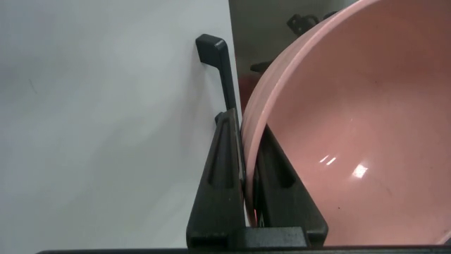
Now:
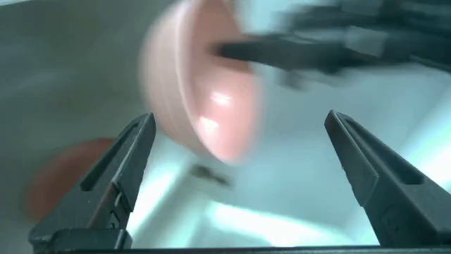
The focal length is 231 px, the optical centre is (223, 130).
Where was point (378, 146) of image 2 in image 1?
on the gripper
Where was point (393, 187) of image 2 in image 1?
on the gripper
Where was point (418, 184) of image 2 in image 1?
on the gripper
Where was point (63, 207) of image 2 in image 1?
on the gripper
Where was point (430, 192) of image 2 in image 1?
on the gripper
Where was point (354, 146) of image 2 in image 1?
on the gripper
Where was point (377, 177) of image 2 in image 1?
on the gripper
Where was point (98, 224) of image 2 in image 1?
on the gripper
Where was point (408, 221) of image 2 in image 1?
on the gripper
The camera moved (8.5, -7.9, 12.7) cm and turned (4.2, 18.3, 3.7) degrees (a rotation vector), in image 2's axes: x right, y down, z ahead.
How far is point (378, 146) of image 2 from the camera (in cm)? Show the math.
Match in image 1: it moves with the camera, so can't triangulate
Depth ≈ 9.3 cm
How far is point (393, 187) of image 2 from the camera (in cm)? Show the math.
Match in image 1: it moves with the camera, so can't triangulate
Depth ≈ 7.5 cm
